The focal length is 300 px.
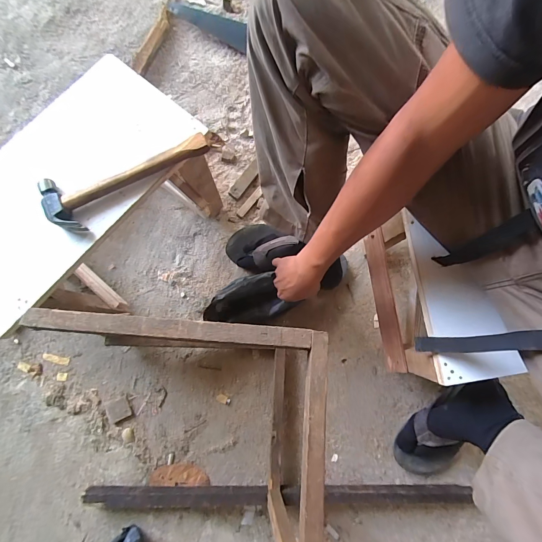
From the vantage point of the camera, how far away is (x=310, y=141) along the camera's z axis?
407 millimetres

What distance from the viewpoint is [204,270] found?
27.80 inches

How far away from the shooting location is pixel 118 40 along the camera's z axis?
794 mm

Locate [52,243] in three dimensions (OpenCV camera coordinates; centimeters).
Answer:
(-32.2, -4.0, 44.6)

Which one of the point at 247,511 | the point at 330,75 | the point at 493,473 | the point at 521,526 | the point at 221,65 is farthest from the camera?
the point at 221,65

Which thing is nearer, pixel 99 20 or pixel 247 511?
pixel 247 511

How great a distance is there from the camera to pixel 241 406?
0.656 m

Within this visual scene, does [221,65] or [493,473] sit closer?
[493,473]

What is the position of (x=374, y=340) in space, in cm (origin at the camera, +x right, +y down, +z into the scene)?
(23.5, 15.7, 68.9)

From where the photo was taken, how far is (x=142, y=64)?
0.760 meters

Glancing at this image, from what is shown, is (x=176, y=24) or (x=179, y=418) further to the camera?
(x=176, y=24)

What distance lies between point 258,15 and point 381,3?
126 mm

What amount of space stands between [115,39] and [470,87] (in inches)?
36.19

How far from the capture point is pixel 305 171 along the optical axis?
0.434m

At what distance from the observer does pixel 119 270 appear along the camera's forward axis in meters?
0.700

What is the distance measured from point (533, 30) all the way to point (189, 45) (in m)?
0.845

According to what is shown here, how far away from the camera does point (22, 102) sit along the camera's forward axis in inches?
30.00

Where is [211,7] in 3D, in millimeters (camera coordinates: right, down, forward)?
(-158, -703, 807)

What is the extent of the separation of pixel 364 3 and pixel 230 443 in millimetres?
742

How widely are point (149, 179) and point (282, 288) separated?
0.906ft

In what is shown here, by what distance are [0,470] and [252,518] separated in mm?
507

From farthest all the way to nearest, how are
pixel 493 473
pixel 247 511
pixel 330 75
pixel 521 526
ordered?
1. pixel 247 511
2. pixel 493 473
3. pixel 521 526
4. pixel 330 75

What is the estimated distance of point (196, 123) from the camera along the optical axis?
0.473 m
